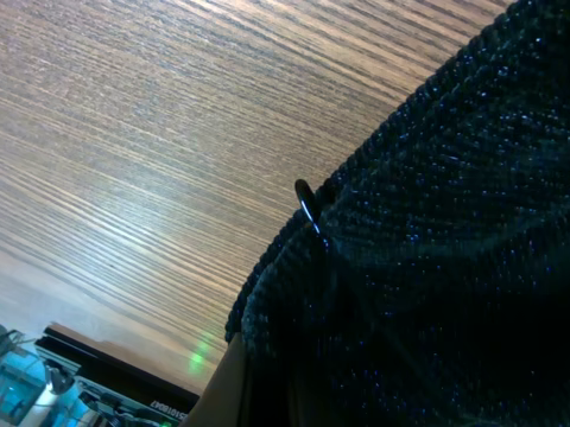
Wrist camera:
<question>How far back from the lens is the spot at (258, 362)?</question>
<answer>About 2.9 in from the camera.</answer>
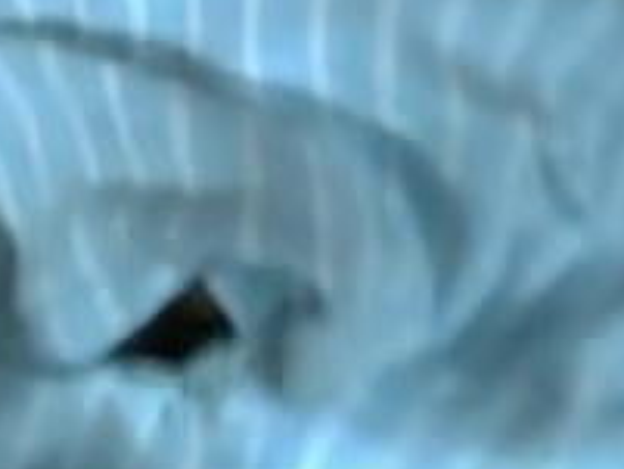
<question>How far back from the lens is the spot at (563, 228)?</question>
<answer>About 6.6 in from the camera.</answer>
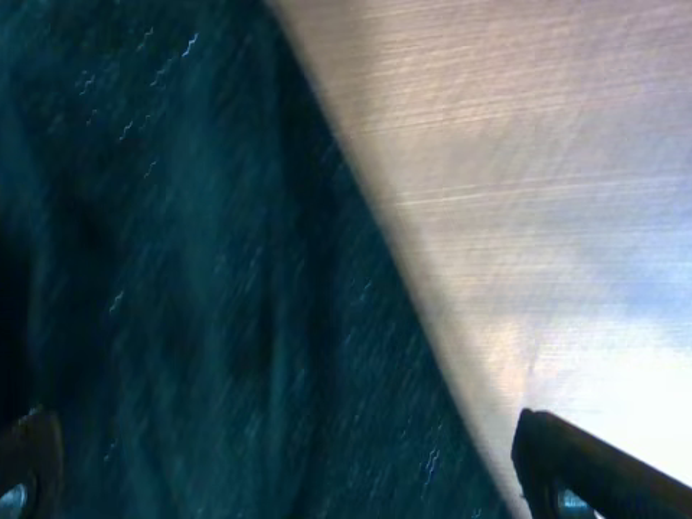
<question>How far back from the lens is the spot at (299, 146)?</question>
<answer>About 10.6 in from the camera.</answer>
